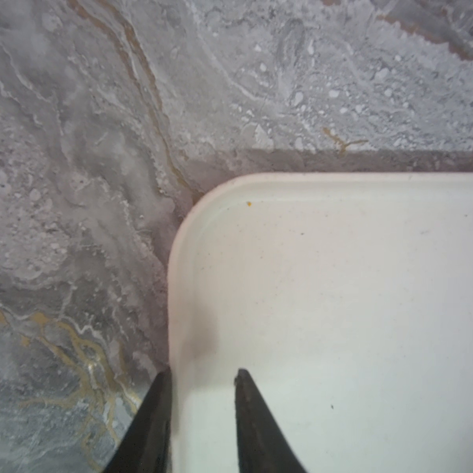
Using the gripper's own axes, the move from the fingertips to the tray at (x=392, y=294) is 8.5 cm right, 1.1 cm up and 3.2 cm forward.
